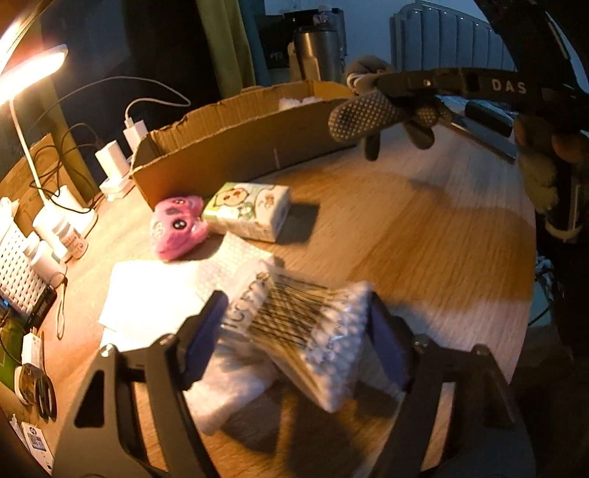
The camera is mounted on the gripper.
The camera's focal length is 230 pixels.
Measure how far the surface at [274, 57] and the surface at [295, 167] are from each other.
They're about 153.0 centimetres apart.
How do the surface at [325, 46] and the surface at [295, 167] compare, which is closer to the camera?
The closer one is the surface at [295, 167].
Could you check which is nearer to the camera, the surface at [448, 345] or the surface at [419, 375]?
The surface at [419, 375] is in front.
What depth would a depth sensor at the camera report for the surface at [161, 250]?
It's 15.5 centimetres away.
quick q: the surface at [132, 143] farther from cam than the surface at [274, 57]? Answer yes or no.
No
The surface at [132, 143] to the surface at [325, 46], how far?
Roughly 39.7 centimetres.
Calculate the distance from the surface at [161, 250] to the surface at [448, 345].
The distance is about 21.4 centimetres.
